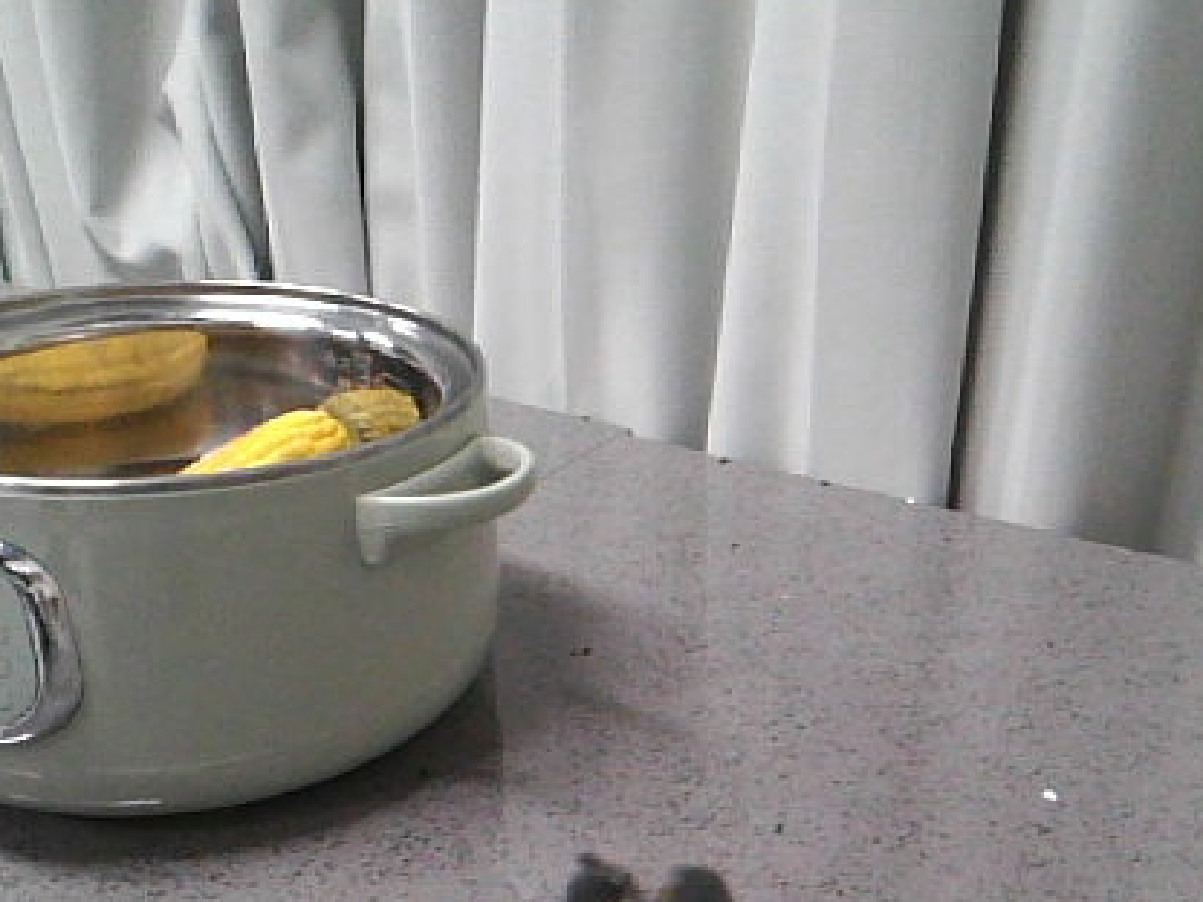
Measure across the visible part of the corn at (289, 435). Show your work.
Physical size ~ 6.0 cm
Edge pixels: (208, 452), (345, 425)
Apparent size = sqrt((345 - 208)**2 + (452 - 425)**2) = 140 px
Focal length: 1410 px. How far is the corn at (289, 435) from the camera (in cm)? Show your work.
Depth = focal length * physical size / apparent size = 1410 * 6.0 / 140 = 60.4 cm
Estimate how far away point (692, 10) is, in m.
0.772
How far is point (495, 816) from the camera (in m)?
0.510
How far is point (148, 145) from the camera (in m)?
1.016
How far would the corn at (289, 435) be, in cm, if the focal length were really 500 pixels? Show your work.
Depth = focal length * physical size / apparent size = 500 * 6.0 / 140 = 21.4 cm
